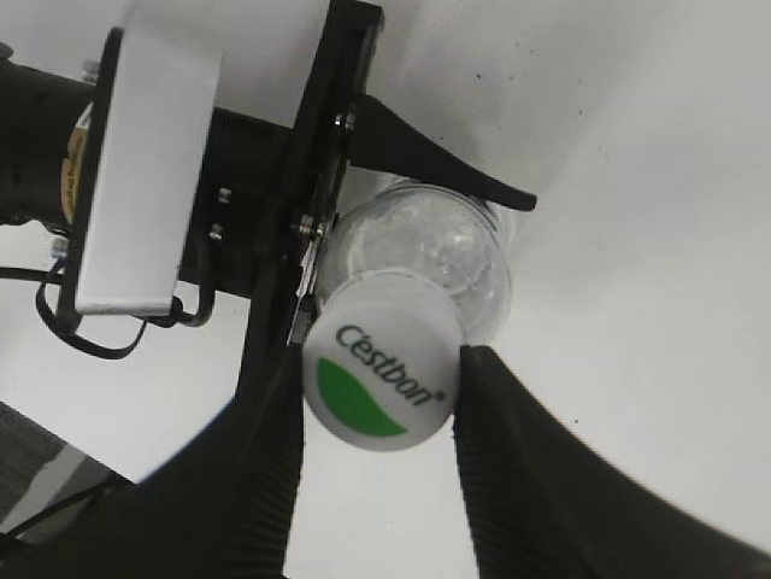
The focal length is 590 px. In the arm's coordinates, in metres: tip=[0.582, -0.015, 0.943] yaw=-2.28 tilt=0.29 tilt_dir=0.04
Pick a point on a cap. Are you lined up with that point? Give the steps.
Cap: at (382, 375)
Going straight down, the gripper lands at: (382, 391)
Gap right in the image ≈ 0.002 m
Gap up in the image ≈ 0.007 m
Image right, in the arm's axes = (cos(yaw), sin(yaw)) = (cos(-2.28), sin(-2.28)) = (-0.651, -0.759)
Image up, in the arm's axes = (-sin(yaw), cos(yaw)) = (0.759, -0.651)
Move = gap right × image right + gap up × image up = 0.002 × (-0.651, -0.759) + 0.007 × (0.759, -0.651) = (0.004, -0.006) m
New position = tip + move = (0.582, -0.015) + (0.004, -0.006) = (0.586, -0.021) m
Length of the move = √(0.004² + (-0.006)²) = 0.007 m
Lined up (within 0.02 m)? 0.007 < 0.02, so yes
